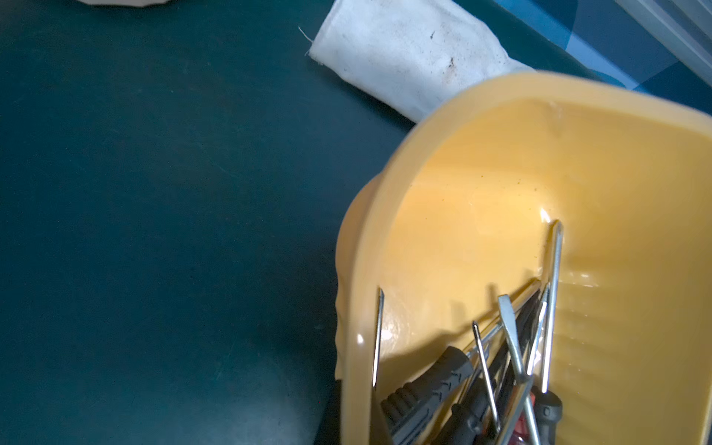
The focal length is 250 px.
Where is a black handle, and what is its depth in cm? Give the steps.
Pixel: (547, 402)
Edge pixels: (535, 416), (562, 415)
Size in pixels = √((562 − 535)² + (416 − 415)²) = 27 px
Physical size ≈ 1.6 cm
Distance from the camera = focal length × physical size ÷ size in pixels = 250 × 1.6 ÷ 27 = 14.8 cm
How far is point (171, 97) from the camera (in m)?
0.14
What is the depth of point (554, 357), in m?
0.15
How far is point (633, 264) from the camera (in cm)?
13.2
